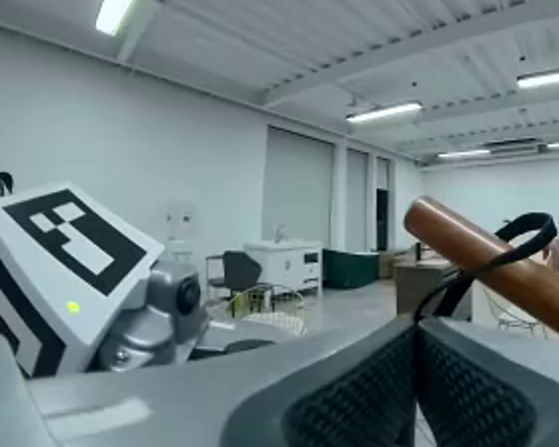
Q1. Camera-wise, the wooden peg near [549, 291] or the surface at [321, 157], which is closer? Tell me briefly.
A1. The wooden peg near [549, 291] sits closer.

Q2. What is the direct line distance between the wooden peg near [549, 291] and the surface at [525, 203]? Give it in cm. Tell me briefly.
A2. Close to 532 centimetres.

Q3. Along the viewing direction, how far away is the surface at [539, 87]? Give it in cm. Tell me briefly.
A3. It's roughly 251 centimetres from the lens.

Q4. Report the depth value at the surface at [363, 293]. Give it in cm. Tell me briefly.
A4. It's roughly 449 centimetres from the lens.

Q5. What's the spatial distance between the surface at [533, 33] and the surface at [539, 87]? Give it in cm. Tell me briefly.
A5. About 133 centimetres, straight-line.

